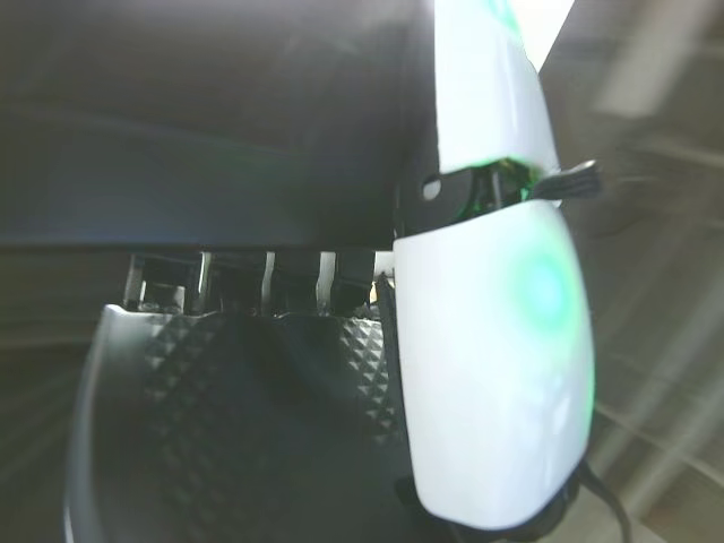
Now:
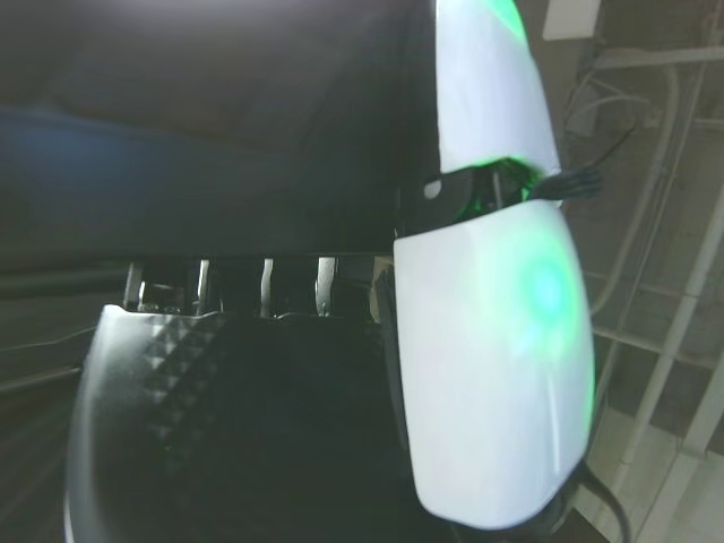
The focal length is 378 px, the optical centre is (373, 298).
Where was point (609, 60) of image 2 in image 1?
[650, 142]
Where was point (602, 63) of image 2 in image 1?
[643, 143]
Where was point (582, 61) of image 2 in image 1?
[625, 135]
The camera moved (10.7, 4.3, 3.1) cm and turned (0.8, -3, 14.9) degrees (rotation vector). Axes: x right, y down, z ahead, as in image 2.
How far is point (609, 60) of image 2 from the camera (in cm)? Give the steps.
Match in image 1: (650, 142)
Lens distortion: too large to triangulate
Estimated depth ≈ 175.9 cm
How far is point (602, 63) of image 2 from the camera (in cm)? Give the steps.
Match in image 1: (643, 143)
Lens distortion: too large to triangulate
Estimated depth ≈ 178.7 cm
